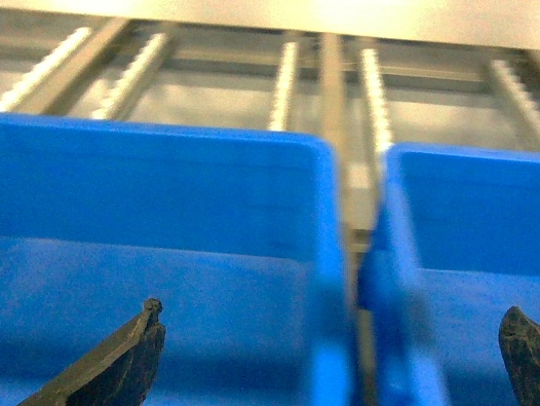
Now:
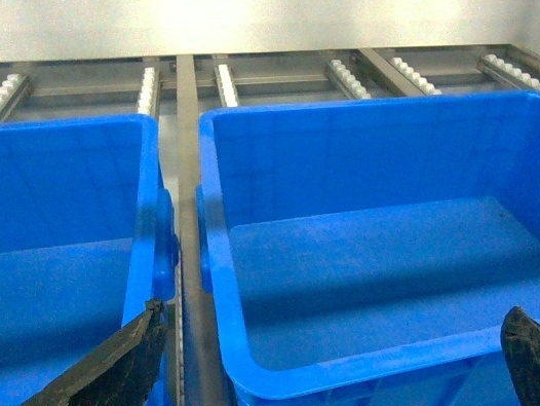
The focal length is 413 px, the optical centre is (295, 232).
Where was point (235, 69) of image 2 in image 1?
[381, 55]
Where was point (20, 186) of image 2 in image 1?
[169, 190]
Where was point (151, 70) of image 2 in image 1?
[293, 46]
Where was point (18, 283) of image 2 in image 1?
[149, 285]
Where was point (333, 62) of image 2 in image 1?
[495, 62]
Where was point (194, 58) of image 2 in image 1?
[338, 38]
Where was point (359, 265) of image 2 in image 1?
hidden
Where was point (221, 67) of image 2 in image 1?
[366, 52]
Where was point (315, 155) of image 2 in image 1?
[501, 210]
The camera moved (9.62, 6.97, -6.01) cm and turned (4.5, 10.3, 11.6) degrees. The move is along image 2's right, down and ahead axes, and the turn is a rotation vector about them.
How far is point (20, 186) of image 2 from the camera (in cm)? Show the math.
Match in image 1: (169, 190)
Lens distortion: small
With the camera's turn undone = (169, 190) rotated by (-4.5, -10.3, -11.6) degrees = (80, 256)
Parallax in y = 256 - 186 = 70 px
Pixels from centre = 256 - 232 = 24 px
Depth = (focal length * move down - pixels from centre * move ahead) / parallax = (413 * 6.97 - 24 * (-6.01)) / 70 = (2878.61 - (-144.24)) / 70 = 3022.85 / 70 = 43.2 cm
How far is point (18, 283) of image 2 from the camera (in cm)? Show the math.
Match in image 1: (149, 285)
Lens distortion: small
With the camera's turn undone = (149, 285) rotated by (-4.5, -10.3, -11.6) degrees = (75, 364)
Parallax in y = 364 - 283 = 81 px
Pixels from centre = 364 - 232 = 132 px
Depth = (focal length * move down - pixels from centre * move ahead) / parallax = (413 * 6.97 - 132 * (-6.01)) / 81 = (2878.61 - (-793.32)) / 81 = 3671.93 / 81 = 45.3 cm
